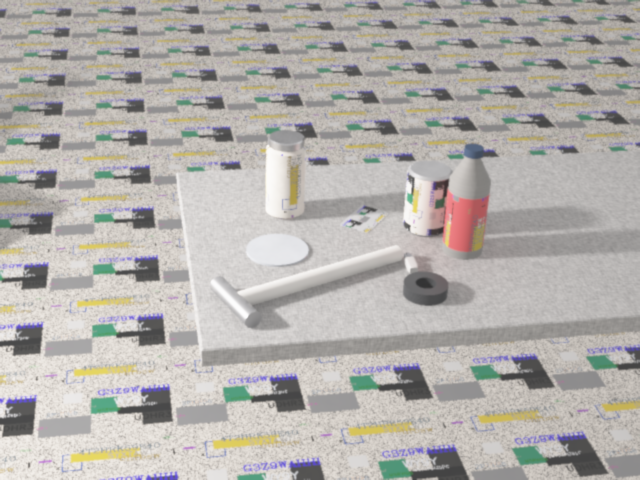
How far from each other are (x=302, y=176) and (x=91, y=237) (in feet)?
5.610

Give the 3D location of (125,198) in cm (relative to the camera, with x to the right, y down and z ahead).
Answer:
(-66.8, -14.2, 351.6)

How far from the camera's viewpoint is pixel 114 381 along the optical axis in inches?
103.47

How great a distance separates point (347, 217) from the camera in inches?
69.19

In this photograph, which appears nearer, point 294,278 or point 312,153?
point 294,278

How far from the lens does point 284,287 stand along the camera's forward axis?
151.9 cm

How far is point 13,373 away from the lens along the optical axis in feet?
8.672

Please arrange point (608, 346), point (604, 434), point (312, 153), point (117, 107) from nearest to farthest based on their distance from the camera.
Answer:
1. point (604, 434)
2. point (608, 346)
3. point (312, 153)
4. point (117, 107)

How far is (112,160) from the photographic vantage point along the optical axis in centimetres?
377.6

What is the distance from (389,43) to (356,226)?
3464 mm

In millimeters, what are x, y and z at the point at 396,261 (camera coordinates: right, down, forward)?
(121, 34, 1626)

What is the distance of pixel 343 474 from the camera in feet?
7.727

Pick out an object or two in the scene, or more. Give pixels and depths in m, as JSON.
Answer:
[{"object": "bottle", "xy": [467, 206], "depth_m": 1.600}, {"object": "coaster", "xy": [277, 250], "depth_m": 1.645}]

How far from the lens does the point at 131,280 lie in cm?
305.6

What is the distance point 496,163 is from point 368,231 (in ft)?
1.270

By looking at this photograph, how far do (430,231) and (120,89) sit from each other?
9.709 feet

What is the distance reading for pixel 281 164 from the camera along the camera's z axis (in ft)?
5.538

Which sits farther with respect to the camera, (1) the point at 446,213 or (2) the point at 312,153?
(2) the point at 312,153
